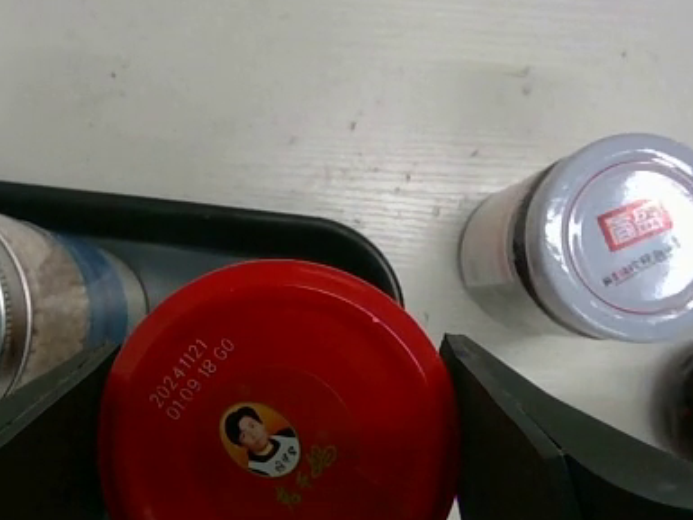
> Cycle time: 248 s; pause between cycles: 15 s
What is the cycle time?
The cycle time is 248 s.
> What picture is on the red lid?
A person's portrait in an oval
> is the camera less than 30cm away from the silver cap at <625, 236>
Yes
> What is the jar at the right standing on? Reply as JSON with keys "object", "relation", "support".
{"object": "jar at the right", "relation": "on", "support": "white surface"}
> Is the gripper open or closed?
The gripper is open, with its jaws apart on either side of a red lid.
